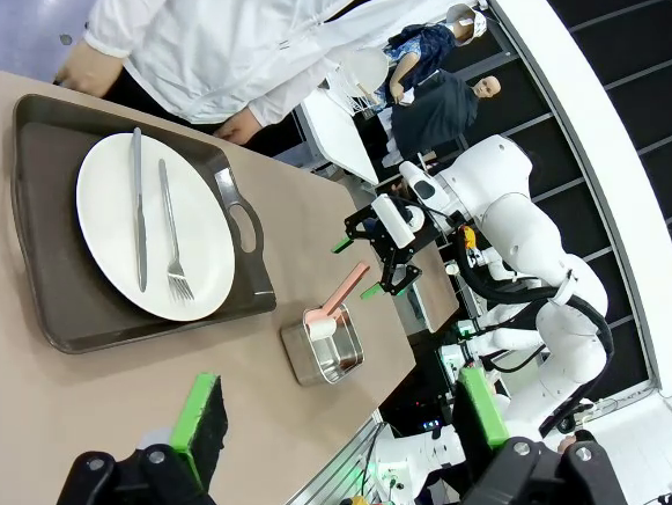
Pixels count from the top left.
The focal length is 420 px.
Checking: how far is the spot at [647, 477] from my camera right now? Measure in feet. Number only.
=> 7.2
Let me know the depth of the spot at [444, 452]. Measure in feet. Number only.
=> 3.2
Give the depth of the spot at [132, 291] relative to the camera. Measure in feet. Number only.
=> 1.3
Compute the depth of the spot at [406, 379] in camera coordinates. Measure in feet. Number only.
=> 7.3
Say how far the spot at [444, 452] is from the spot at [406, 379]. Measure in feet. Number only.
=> 4.2
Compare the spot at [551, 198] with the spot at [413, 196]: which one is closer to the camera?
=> spot at [413, 196]
